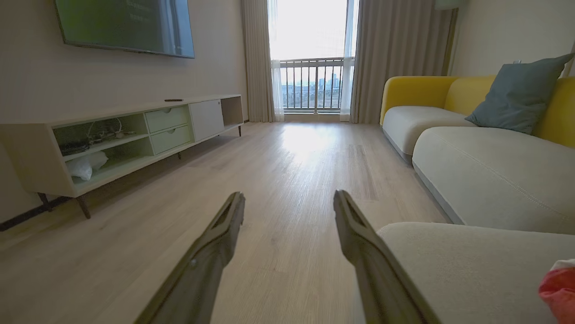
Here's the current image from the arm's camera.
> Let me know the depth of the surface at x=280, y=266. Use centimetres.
Around 81.6 centimetres.
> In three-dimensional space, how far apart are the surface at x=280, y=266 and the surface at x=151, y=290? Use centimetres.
Around 43.3 centimetres, point to point.
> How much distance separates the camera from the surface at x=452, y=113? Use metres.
Somewhere near 1.693 metres.
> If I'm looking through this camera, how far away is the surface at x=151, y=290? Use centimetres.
Close to 72.1 centimetres.
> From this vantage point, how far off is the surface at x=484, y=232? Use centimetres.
I'd say 40.2 centimetres.
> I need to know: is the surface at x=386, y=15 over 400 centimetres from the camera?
No.
